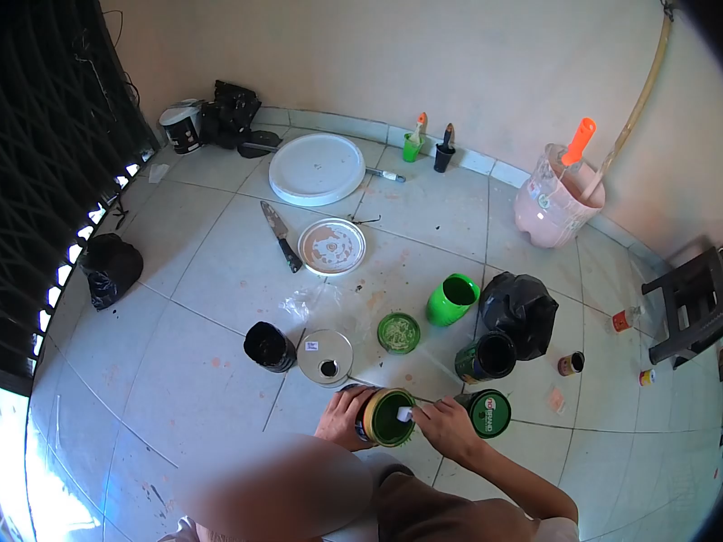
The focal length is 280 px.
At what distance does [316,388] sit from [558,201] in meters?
0.77

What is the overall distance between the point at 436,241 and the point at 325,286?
0.34 meters

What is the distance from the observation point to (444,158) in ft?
2.78

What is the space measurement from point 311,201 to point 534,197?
655 mm

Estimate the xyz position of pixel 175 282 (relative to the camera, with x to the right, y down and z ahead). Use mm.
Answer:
(-518, 28, 655)

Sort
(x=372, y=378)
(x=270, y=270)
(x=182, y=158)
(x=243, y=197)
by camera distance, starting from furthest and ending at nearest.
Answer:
(x=182, y=158) > (x=243, y=197) > (x=270, y=270) > (x=372, y=378)

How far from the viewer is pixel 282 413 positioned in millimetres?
533

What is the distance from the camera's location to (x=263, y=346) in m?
0.58

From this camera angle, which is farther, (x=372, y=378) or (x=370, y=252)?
(x=370, y=252)

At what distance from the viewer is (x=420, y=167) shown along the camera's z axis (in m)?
0.91

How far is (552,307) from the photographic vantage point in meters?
0.53

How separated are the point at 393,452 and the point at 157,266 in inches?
32.26

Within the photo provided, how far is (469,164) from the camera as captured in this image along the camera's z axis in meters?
0.90

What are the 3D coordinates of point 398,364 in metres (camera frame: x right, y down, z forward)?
(0.085, 0.212, 0.606)

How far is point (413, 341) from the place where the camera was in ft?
2.06

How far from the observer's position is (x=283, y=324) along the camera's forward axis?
621 mm

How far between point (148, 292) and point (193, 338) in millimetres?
229

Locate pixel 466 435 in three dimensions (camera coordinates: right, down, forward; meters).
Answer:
(0.149, 0.227, 0.320)

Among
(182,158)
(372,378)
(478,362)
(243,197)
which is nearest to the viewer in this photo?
(478,362)

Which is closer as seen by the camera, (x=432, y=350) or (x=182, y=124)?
(x=432, y=350)

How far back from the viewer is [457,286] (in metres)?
0.55

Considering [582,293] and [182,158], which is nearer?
[582,293]

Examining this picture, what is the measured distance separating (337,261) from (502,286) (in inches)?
16.29
